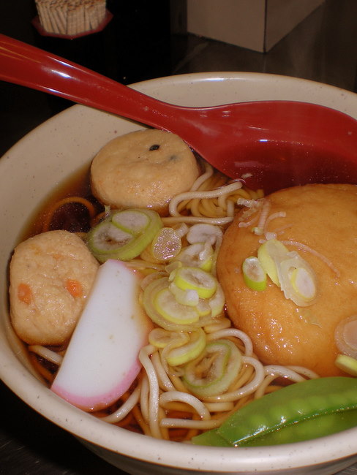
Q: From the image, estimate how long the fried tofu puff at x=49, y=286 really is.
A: 1.7 inches
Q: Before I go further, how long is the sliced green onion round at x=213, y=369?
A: 0.9 inches
